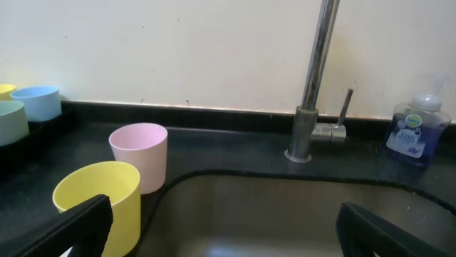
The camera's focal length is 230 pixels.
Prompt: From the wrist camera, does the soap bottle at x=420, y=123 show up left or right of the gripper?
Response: The answer is right.

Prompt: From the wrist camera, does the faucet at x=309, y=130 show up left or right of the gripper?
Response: The answer is right.

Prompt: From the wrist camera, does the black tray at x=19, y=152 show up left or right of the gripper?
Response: The answer is left.

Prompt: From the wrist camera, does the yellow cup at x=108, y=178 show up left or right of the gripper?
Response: The answer is left.

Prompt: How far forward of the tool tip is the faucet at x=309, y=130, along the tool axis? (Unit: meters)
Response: About 0.257 m along the axis.

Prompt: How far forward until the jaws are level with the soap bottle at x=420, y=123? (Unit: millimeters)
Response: Estimated 276 mm.

